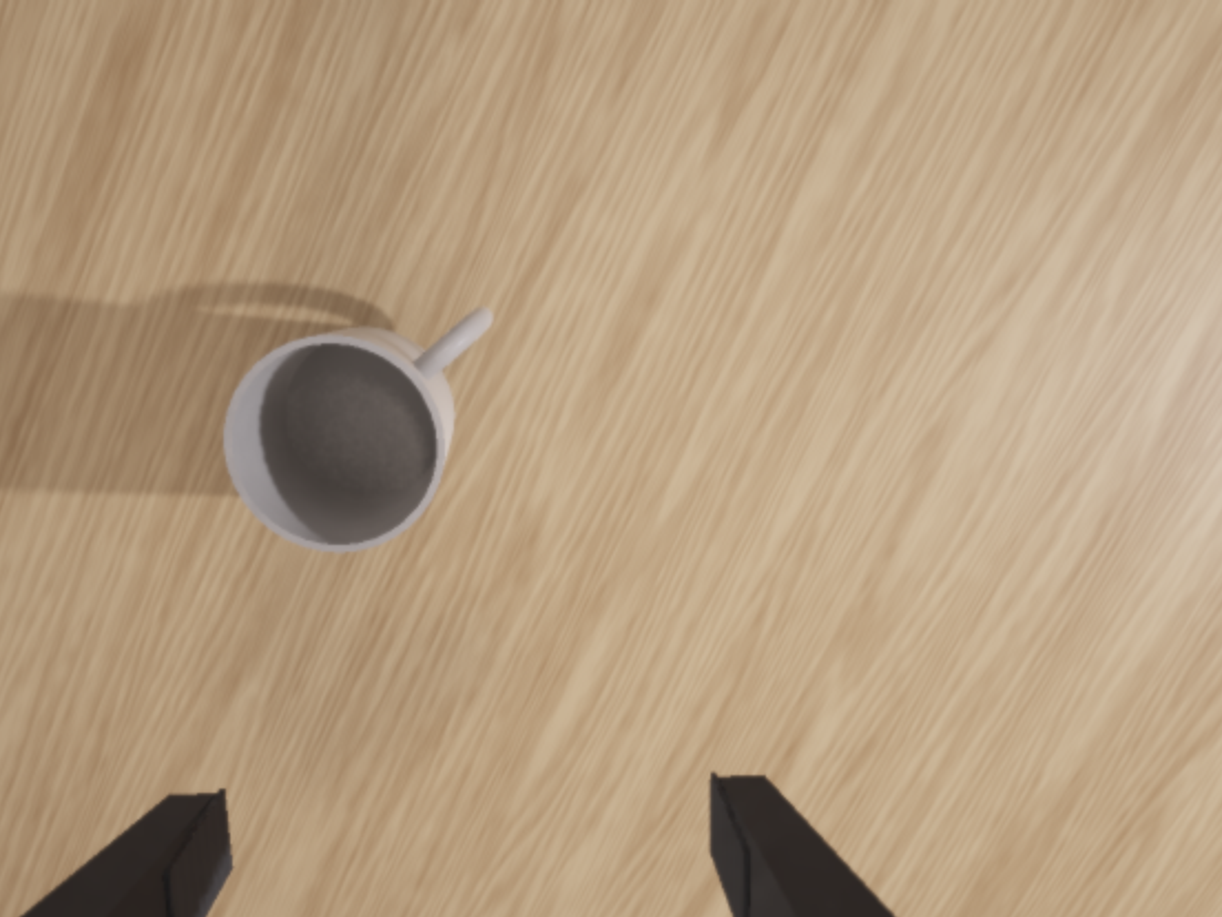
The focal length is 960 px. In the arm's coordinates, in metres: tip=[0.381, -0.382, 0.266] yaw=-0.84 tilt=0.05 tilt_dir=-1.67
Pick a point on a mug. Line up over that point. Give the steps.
Mug: at (346, 433)
Spot straight below the gripper: (484, 445)
Gap right in the picture ≈ -0.066 m
Gap up in the picture ≈ 0.008 m
Picture right, in the arm's axes = (cos(yaw), sin(yaw)) = (cos(-0.84), sin(-0.84)) = (0.667, -0.745)
Picture up, in the arm's axes = (-sin(yaw), cos(yaw)) = (0.745, 0.667)
Move = gap right × picture right + gap up × picture up = -0.066 × (0.667, -0.745) + 0.008 × (0.745, 0.667) = (-0.038, 0.055) m
New position = tip + move = (0.381, -0.382) + (-0.038, 0.055) = (0.343, -0.327) m
Distance to move = √((-0.038)² + 0.055²) = 0.067 m
Lined up before the move (within 0.02 m)? 0.067 ≥ 0.02, so no
